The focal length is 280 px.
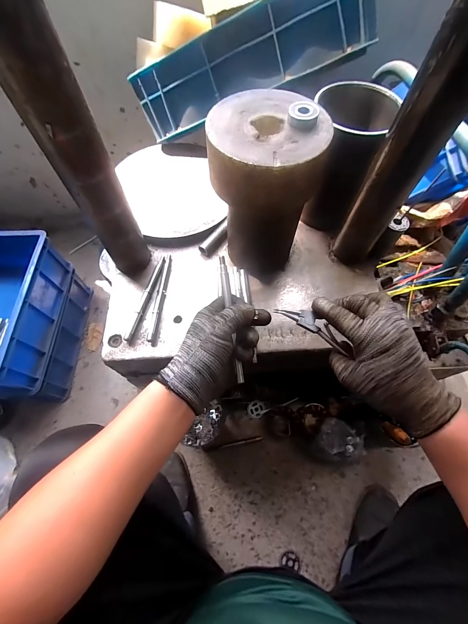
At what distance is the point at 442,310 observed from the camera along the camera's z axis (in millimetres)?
519

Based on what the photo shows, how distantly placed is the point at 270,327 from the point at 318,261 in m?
0.161

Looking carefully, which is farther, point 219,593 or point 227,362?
point 219,593

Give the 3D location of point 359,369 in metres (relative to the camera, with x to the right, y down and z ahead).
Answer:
(0.136, 0.062, 0.301)

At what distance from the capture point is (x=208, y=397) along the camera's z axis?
31.5 cm

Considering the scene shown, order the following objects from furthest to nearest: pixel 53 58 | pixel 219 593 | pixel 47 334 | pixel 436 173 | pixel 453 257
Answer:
pixel 47 334 > pixel 436 173 > pixel 453 257 > pixel 219 593 > pixel 53 58

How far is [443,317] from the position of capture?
1.762 ft

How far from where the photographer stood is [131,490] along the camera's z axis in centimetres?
28.2

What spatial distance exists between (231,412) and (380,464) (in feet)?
1.371

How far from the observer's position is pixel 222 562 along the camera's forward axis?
2.159 feet

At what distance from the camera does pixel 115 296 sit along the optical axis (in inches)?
18.75

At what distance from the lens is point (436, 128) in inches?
11.68

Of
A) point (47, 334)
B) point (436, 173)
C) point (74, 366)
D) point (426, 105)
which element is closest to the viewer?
point (426, 105)

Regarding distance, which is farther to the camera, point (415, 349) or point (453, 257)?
point (453, 257)

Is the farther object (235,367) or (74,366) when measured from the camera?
(74,366)

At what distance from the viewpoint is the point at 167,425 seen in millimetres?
297

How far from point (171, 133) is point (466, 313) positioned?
69.3 centimetres

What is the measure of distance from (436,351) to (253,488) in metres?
0.542

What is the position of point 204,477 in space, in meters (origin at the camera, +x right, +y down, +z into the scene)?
(-0.077, 0.440, 0.736)

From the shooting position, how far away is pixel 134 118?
0.815 metres

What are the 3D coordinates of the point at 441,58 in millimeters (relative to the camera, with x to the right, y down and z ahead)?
(188, -231, 252)

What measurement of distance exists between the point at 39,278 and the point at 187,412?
0.633 metres

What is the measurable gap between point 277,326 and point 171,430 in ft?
0.748
